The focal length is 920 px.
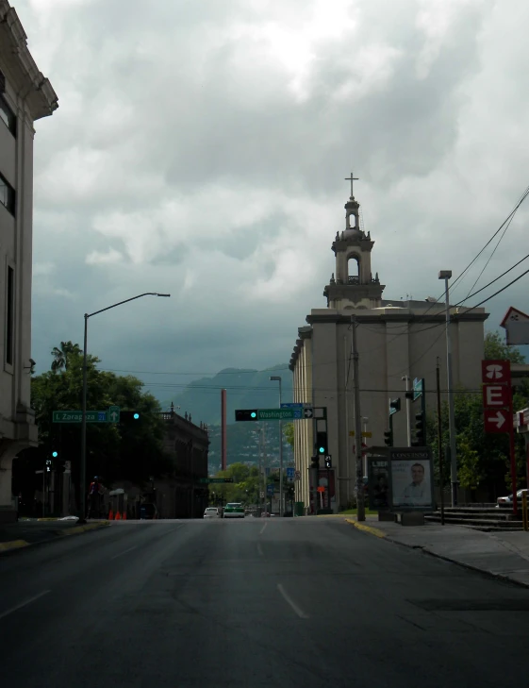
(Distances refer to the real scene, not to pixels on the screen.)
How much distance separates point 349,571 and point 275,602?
5.18 metres

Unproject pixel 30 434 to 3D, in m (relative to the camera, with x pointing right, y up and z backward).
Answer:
(-9.91, -3.84, -39.19)

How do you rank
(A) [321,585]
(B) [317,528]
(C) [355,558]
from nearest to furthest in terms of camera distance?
(A) [321,585], (C) [355,558], (B) [317,528]

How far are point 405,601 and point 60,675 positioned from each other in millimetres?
6843

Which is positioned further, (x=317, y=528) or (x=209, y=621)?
(x=317, y=528)

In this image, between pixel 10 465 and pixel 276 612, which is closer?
pixel 276 612

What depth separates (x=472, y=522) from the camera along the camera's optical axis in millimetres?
33750

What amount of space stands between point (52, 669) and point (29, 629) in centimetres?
277

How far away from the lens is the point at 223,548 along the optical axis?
2472 cm

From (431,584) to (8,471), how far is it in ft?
88.7

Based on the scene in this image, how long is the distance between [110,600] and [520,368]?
228ft

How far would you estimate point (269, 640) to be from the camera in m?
10.5

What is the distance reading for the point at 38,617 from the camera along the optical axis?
41.1 feet

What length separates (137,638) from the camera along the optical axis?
1074 cm

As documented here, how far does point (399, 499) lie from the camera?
34.6m

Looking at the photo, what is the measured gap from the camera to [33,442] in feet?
130

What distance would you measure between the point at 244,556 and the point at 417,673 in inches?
545

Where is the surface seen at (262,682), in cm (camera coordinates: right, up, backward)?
(-2, -303, -827)

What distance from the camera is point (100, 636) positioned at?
10875 millimetres

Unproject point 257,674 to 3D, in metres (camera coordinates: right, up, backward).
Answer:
(-0.06, -3.08, -8.64)

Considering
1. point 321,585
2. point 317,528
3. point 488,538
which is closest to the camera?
point 321,585

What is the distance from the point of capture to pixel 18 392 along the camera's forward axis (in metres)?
39.4

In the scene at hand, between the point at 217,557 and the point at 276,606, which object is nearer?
the point at 276,606
